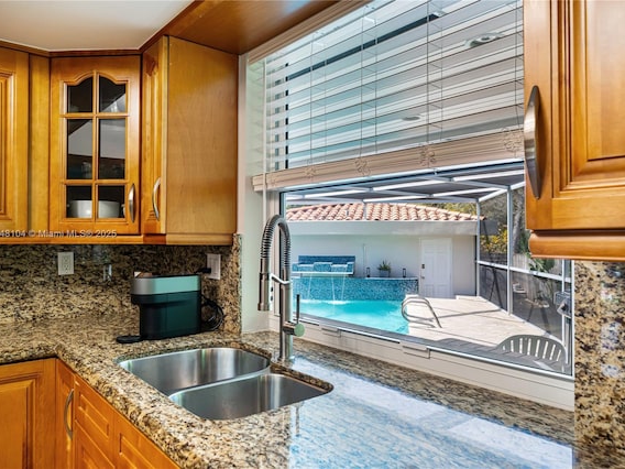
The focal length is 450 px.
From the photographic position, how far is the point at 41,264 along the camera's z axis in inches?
95.3

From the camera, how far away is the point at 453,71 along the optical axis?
1.33 metres

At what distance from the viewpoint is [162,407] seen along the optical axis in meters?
1.16

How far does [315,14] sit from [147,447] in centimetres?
152

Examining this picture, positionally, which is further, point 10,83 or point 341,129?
point 10,83

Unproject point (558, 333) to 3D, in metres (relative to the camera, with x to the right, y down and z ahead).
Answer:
(0.66, 0.26, 1.19)

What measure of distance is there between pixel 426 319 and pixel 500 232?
41 centimetres

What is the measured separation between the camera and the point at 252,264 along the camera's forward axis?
2.10 metres

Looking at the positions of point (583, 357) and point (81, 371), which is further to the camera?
point (81, 371)

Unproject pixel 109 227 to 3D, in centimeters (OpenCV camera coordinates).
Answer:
(-94, -3, 215)

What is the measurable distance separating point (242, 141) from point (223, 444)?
1.43 m

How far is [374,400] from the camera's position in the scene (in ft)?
4.00

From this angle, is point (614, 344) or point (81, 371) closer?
point (614, 344)

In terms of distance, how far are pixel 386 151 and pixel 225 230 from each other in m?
0.88

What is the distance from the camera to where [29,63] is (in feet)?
6.93

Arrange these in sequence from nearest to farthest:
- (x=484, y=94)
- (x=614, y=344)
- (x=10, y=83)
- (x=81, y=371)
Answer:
(x=614, y=344)
(x=484, y=94)
(x=81, y=371)
(x=10, y=83)

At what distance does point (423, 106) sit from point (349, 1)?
47 cm

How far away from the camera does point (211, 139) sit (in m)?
2.03

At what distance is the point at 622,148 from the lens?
62cm

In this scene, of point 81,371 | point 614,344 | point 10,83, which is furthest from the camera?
point 10,83

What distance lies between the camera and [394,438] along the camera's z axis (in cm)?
99

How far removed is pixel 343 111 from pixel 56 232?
143 centimetres

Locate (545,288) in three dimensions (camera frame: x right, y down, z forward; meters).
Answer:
(0.64, 0.15, 1.22)
